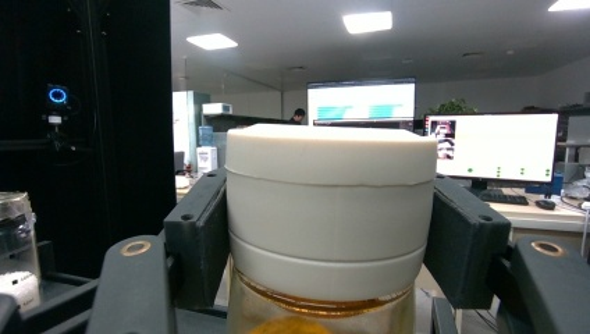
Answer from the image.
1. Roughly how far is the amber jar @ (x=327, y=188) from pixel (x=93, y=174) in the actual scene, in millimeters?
1483 millimeters
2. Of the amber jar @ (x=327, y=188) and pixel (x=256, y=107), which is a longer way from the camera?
pixel (x=256, y=107)
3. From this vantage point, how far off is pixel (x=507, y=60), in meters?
4.358 meters
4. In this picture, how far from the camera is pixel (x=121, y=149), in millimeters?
1284 millimeters
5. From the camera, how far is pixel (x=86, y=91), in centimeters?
123.3 centimeters
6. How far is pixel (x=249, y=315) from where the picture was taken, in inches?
3.1 inches
